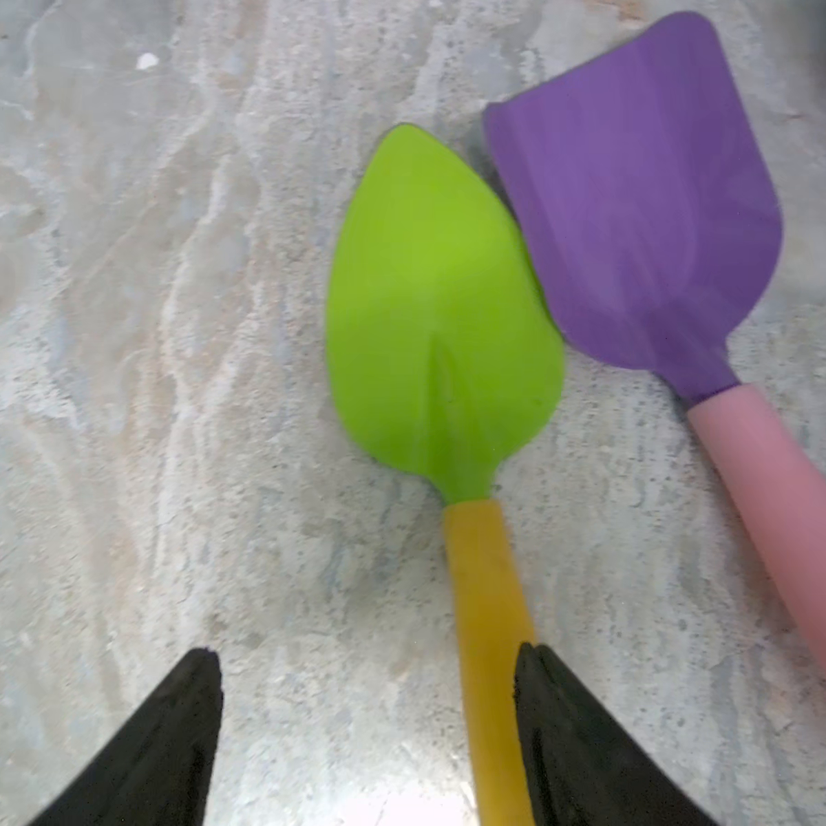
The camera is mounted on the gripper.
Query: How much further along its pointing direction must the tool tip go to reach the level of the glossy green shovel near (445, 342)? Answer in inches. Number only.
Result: 2.9
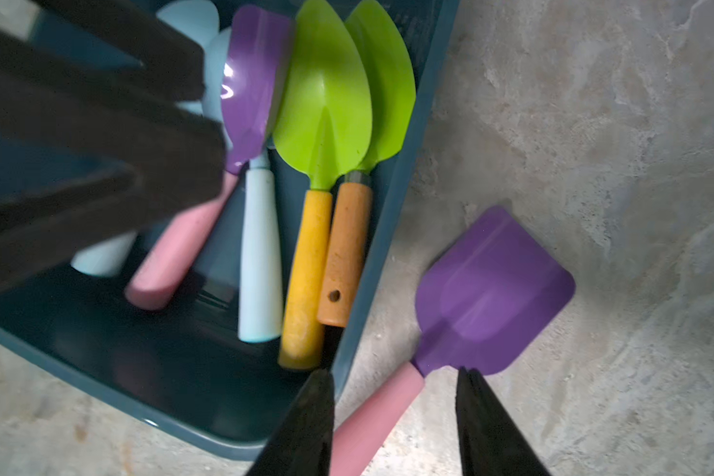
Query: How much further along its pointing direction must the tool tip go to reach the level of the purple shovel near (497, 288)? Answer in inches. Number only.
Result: 3.7
